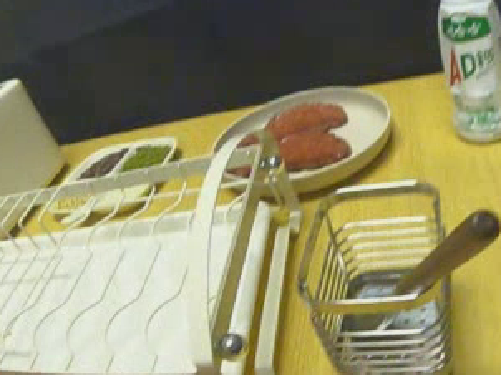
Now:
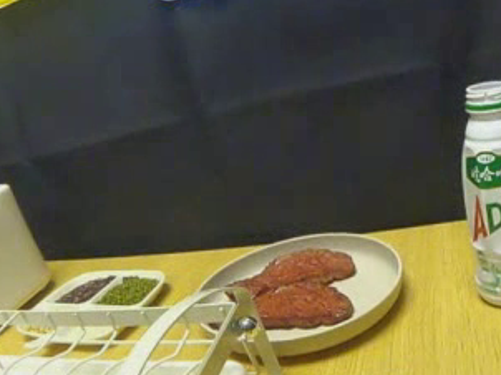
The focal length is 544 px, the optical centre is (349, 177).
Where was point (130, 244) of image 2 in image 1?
[134, 119]
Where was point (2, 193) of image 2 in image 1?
[14, 86]
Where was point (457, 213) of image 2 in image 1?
[434, 65]
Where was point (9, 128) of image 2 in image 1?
[5, 30]
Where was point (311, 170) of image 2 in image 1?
[299, 40]
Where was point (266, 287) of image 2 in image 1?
[275, 141]
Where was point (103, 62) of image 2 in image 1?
out of view
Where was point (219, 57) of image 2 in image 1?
out of view
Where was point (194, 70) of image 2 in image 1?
out of view
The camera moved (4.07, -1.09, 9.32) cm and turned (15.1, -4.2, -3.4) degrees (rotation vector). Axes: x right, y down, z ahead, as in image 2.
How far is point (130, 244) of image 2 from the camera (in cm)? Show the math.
In image 1: (134, 119)
Lens distortion: too large to triangulate
Depth ≈ 76.2 cm
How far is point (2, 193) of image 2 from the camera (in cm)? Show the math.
In image 1: (14, 86)
Lens distortion: too large to triangulate
Depth ≈ 60.0 cm
